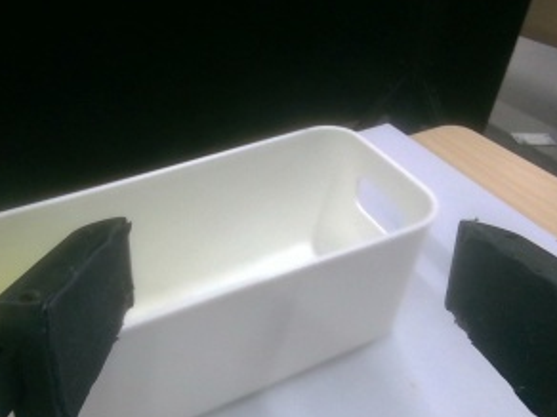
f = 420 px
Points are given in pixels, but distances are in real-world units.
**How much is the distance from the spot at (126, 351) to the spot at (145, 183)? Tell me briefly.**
Looks like 95 millimeters.

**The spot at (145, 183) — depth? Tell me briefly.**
Approximately 217 millimeters.

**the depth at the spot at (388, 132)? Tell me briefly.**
Depth: 434 millimeters.

